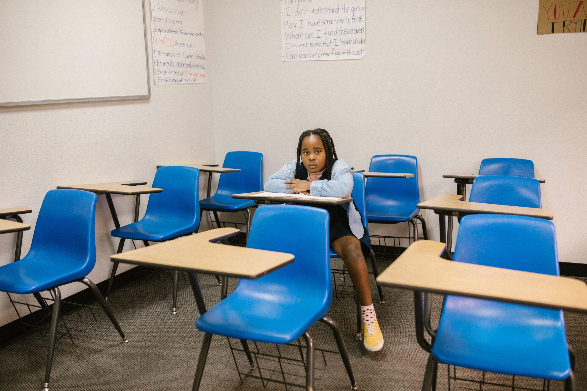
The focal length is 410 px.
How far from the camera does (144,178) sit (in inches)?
131

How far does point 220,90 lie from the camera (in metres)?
4.23

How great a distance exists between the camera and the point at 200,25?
13.1ft

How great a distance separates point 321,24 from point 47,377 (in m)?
3.28

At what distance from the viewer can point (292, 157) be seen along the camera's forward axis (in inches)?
159

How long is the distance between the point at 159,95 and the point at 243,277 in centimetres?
279

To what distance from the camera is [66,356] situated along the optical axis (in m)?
2.13

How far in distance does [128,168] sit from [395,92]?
229 centimetres

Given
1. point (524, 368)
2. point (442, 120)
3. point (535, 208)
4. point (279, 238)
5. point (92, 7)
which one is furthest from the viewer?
point (442, 120)

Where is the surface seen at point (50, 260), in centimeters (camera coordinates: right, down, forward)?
(-127, 34, 217)

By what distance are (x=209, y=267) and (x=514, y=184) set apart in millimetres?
1791

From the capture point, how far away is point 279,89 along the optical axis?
3980 mm

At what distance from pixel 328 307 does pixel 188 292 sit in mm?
1723

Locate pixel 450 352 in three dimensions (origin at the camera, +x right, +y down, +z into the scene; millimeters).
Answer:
(464, 463, 1222)

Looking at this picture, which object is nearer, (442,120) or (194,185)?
(194,185)

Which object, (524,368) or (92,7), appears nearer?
(524,368)

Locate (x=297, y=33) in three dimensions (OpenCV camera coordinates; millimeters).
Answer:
(41, -1487, 3809)

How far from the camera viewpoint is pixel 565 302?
907 millimetres

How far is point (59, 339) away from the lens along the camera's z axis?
7.59 ft

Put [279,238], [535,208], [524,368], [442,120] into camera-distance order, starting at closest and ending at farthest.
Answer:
1. [524,368]
2. [279,238]
3. [535,208]
4. [442,120]

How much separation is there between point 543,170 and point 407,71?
52.6 inches

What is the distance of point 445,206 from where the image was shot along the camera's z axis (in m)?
2.04
